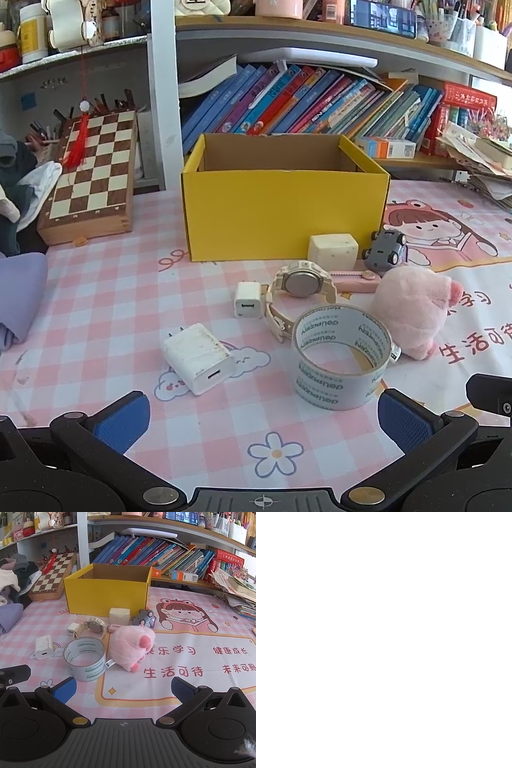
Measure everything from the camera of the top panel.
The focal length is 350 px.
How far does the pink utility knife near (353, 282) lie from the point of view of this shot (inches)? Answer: 15.1 in
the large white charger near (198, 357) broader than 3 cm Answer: yes
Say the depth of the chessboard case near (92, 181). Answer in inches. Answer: 18.8 in
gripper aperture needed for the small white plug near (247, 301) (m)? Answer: 0.029 m
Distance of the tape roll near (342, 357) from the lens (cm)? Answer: 31.8 cm
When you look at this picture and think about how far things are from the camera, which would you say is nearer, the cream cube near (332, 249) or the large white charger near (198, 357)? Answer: the large white charger
